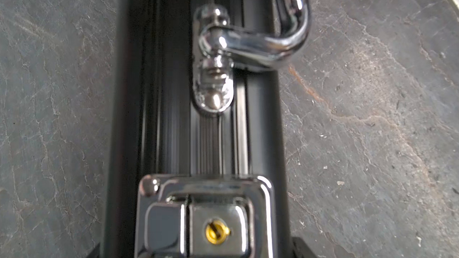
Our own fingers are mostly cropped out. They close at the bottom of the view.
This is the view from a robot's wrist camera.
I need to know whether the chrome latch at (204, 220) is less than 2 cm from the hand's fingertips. No
